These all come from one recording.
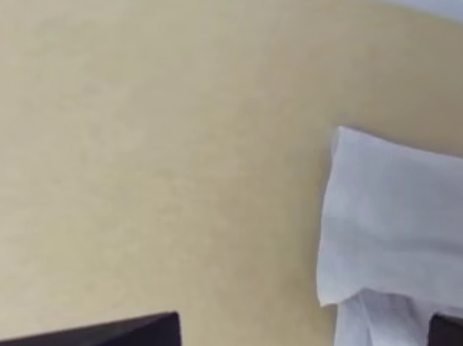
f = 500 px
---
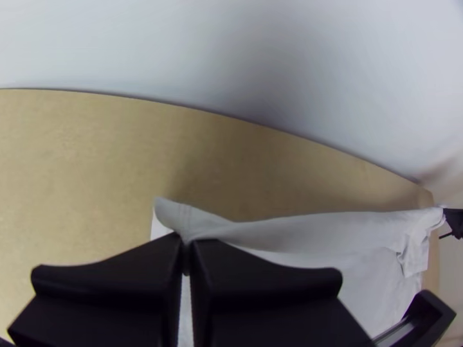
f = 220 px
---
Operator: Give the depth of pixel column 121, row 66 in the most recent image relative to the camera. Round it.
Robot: 18 cm
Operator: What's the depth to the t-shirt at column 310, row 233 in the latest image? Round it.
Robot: 23 cm
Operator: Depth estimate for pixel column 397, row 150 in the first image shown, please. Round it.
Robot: 29 cm
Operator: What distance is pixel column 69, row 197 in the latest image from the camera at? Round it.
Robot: 15 cm
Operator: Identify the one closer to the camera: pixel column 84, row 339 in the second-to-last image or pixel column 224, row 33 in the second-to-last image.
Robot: pixel column 84, row 339 in the second-to-last image
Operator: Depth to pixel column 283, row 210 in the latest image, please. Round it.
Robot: 23 cm
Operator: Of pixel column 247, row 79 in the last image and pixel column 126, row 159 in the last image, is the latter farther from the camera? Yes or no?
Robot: no
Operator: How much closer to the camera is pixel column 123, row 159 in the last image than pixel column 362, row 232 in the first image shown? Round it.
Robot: 8 cm
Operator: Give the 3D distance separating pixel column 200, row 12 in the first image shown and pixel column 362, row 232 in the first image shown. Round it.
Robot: 19 cm
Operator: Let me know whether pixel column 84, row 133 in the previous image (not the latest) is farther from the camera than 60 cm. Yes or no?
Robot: no
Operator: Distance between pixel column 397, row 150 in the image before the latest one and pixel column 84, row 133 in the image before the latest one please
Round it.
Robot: 19 cm
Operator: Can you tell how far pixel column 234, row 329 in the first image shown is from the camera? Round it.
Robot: 23 cm
